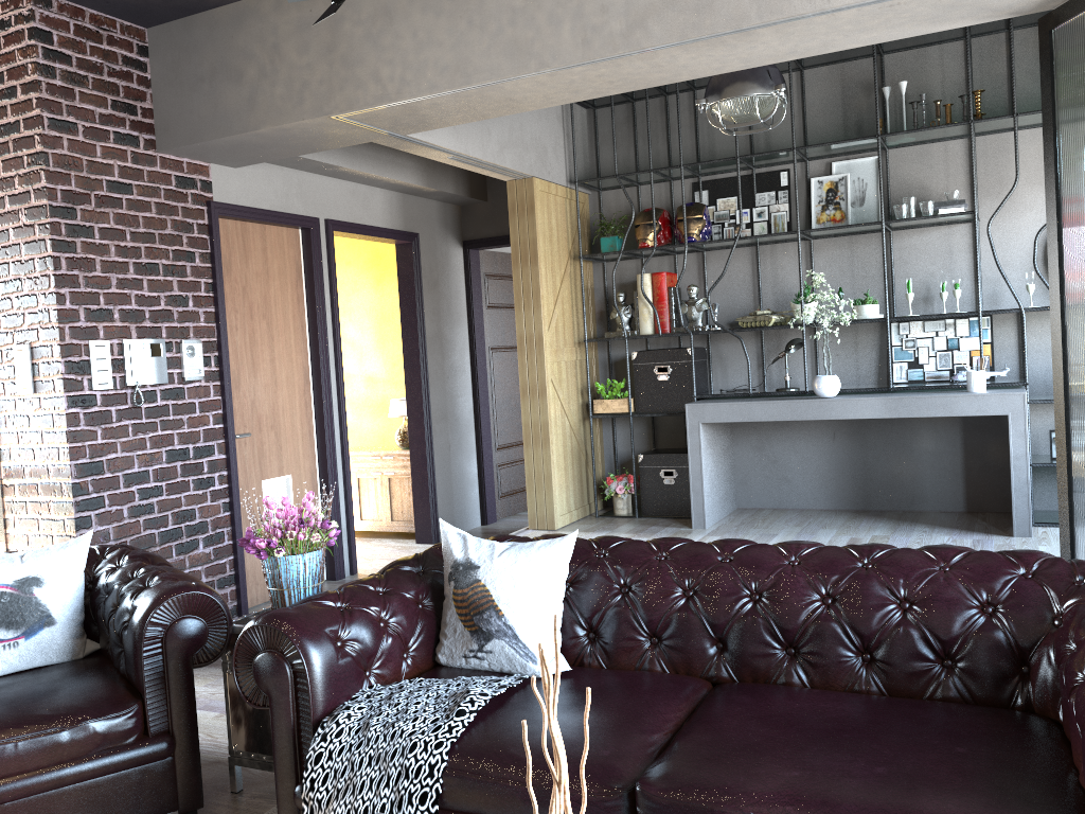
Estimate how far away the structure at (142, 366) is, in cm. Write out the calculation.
Endpoints: (145, 338), (145, 386)
Real size ≈ 26.3 cm
Size in pixels = 386 − 338 = 48 px
Focal length ≈ 940 px
Distance = focal length × real size / size in pixels = 940 × 26.3 / 48 = 515.0 cm
